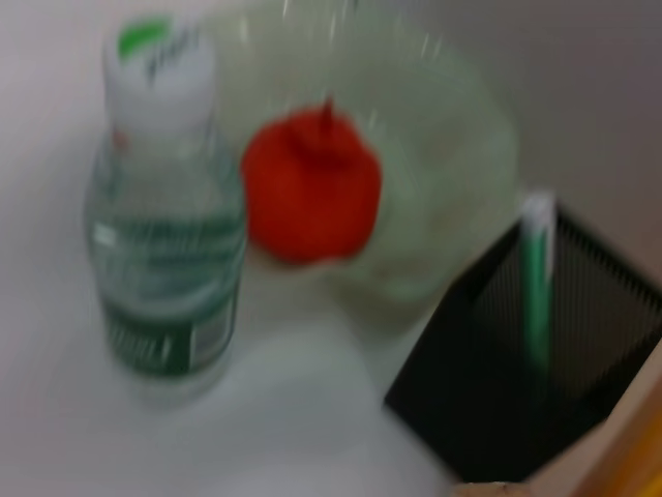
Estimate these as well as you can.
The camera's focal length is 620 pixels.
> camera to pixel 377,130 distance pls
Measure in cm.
about 43cm
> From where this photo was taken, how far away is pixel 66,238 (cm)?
about 35cm
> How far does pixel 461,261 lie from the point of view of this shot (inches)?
about 14in
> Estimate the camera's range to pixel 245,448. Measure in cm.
about 30cm
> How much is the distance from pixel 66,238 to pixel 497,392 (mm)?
about 242mm
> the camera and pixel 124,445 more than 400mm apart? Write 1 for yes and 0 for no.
0
